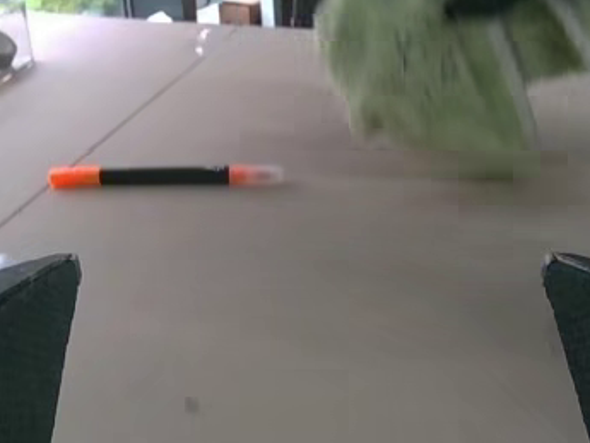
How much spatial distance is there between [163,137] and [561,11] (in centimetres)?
24.0

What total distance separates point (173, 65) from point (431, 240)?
13.29 inches

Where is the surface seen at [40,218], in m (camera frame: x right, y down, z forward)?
(-0.136, -0.002, 0.351)

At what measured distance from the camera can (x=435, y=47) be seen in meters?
0.370

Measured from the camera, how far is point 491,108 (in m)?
0.372

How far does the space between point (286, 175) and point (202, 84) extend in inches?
7.41

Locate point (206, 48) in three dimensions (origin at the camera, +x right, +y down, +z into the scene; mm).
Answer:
(-83, -160, 624)

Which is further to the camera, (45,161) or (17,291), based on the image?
(45,161)

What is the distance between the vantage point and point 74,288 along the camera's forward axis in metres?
0.099

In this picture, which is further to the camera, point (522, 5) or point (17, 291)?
point (522, 5)

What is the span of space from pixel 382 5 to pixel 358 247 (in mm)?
144

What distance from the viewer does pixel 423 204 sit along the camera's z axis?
13.80 inches

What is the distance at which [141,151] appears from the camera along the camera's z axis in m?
0.420

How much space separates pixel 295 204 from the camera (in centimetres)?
35.3

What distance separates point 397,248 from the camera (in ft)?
1.048

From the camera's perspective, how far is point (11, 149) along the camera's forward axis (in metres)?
0.430

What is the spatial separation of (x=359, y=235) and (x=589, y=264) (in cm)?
23.2

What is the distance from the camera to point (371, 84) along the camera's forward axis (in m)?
0.381

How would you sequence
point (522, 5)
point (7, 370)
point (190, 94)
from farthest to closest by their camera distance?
point (190, 94) > point (522, 5) > point (7, 370)

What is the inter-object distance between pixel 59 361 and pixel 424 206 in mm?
277

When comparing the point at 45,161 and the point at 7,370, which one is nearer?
the point at 7,370

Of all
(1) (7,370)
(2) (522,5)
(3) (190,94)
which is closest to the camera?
(1) (7,370)

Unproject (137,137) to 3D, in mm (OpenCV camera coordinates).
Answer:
(-103, -55, 438)
